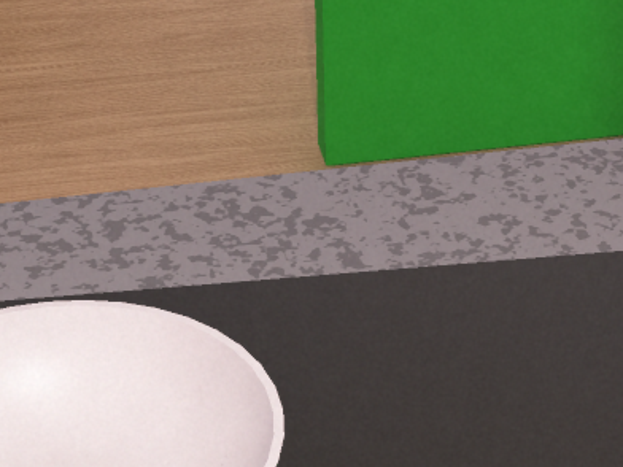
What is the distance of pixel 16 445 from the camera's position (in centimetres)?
56.1

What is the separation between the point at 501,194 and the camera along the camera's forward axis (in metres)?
0.695

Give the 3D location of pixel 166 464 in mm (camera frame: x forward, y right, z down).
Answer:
(552, -45, 72)

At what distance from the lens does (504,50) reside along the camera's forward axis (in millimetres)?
1948

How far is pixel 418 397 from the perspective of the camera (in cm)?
58.5

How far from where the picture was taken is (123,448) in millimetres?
560

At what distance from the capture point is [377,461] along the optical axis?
1.830 feet

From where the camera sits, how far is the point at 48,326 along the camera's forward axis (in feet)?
1.874

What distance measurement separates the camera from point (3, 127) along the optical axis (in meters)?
2.083

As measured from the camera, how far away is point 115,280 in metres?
0.649
